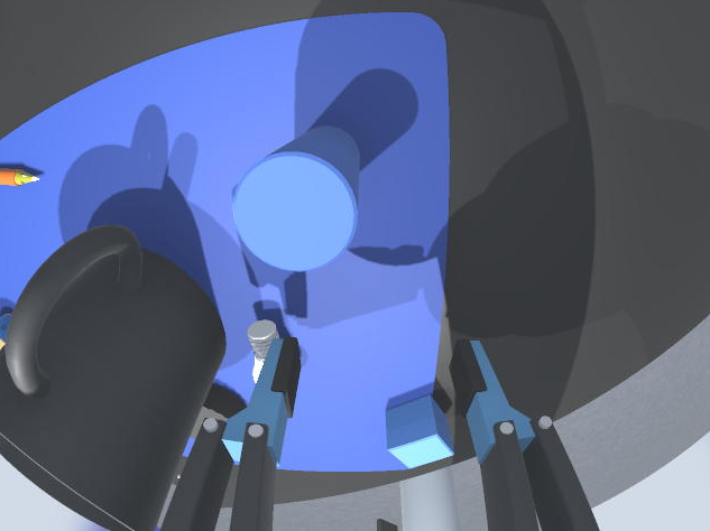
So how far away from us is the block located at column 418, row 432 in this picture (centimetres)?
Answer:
15.7
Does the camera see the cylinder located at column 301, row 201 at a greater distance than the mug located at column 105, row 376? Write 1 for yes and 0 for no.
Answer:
0
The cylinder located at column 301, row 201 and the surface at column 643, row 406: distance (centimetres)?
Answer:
225.8
